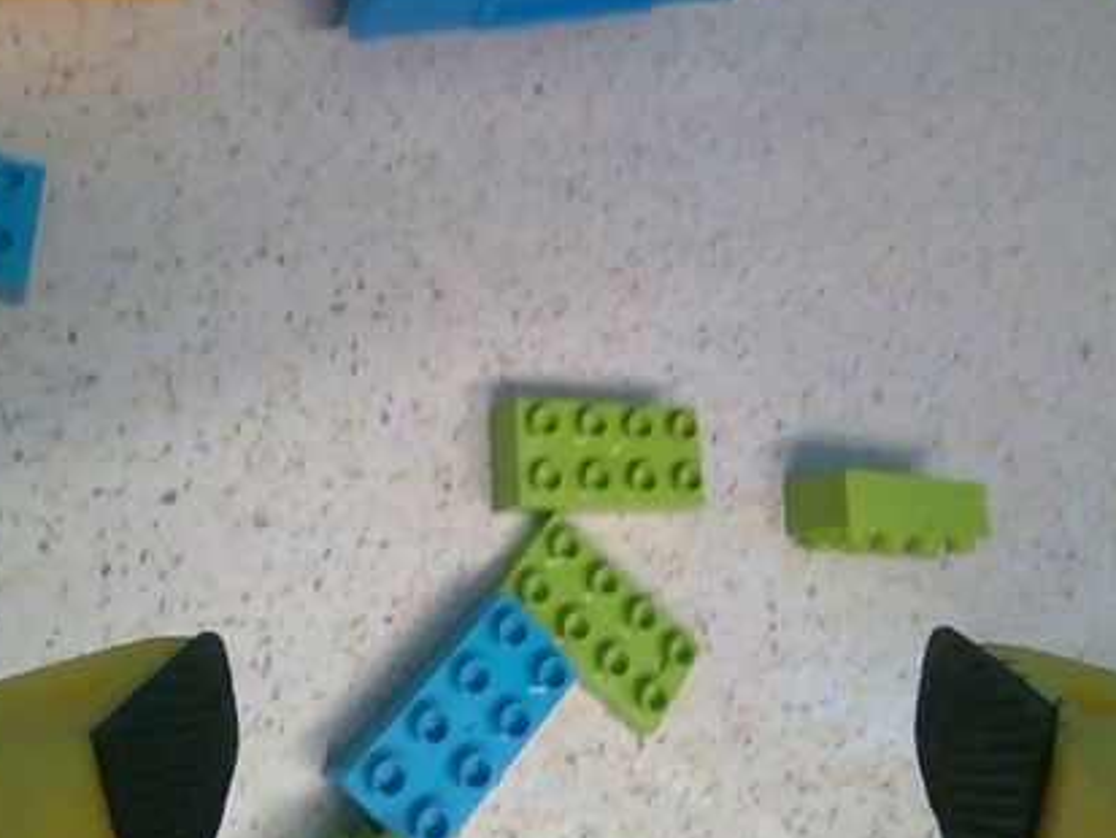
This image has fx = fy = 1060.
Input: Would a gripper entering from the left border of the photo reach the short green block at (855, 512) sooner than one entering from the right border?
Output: no
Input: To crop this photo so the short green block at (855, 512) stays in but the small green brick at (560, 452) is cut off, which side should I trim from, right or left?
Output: left
